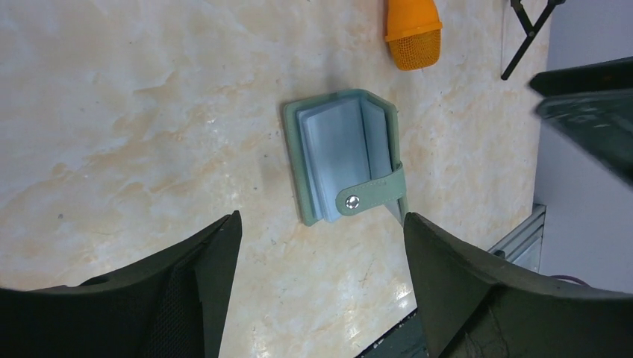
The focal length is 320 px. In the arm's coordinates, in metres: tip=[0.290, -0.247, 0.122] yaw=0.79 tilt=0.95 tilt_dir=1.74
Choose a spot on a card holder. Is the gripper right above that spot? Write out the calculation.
Card holder: pixel (341, 123)
Going straight down, the gripper lands at: (227, 188)
Offset right in the image ≈ 0.093 m
Offset up in the image ≈ 0.047 m
Image right, in the arm's axes = (cos(yaw), sin(yaw)) = (cos(0.79), sin(0.79)) = (0.704, 0.710)
Image up, in the arm's axes = (-sin(yaw), cos(yaw)) = (-0.710, 0.704)
Move = offset right · image right + offset up · image up = 0.093 · (0.704, 0.710) + 0.047 · (-0.710, 0.704) = (0.032, 0.099) m
Goal = tip + move = (0.290, -0.247) + (0.032, 0.099) = (0.322, -0.148) m
Length of the move = √(0.032² + 0.099²) = 0.104 m
Lined up (within 0.02 m)? 0.104 ≥ 0.02, so no
